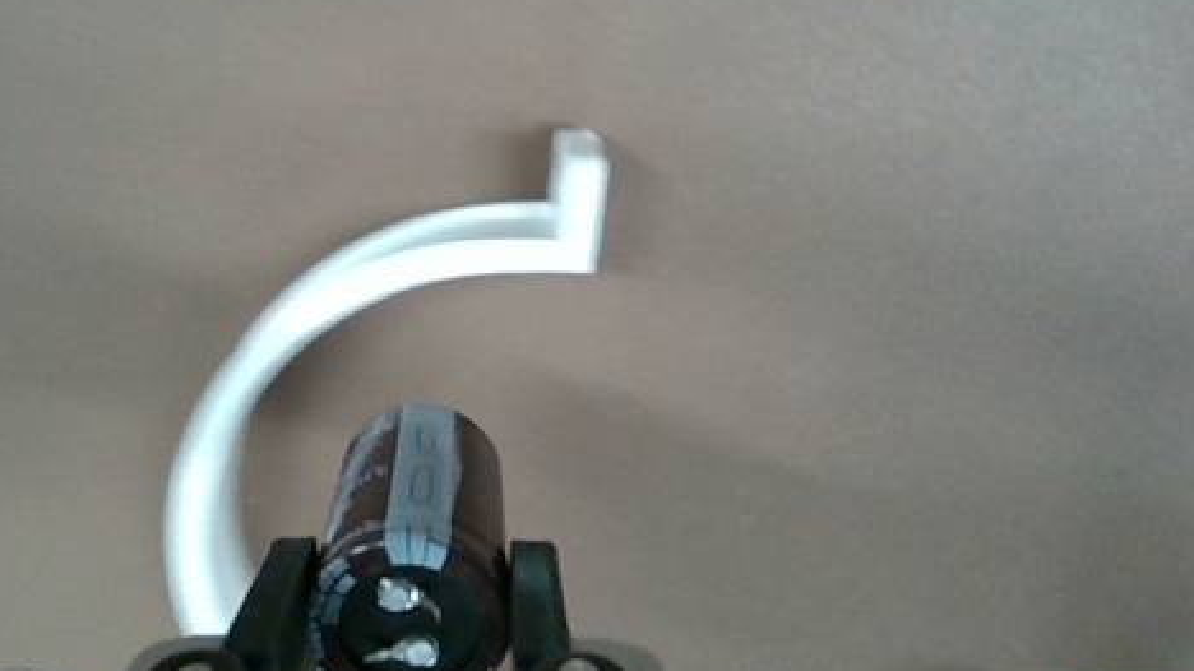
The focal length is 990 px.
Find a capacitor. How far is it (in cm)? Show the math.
Pixel: (409, 605)
Edges: (322, 556), (503, 556)
Size in the image = 503 - 322 = 181 px
Physical size ≈ 2.7 cm
Distance from the camera = focal length * physical size / size in the image = 990 * 2.7 / 181 = 14.8 cm
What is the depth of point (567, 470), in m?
0.24
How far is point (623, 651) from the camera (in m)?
0.14
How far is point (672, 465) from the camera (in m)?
0.24
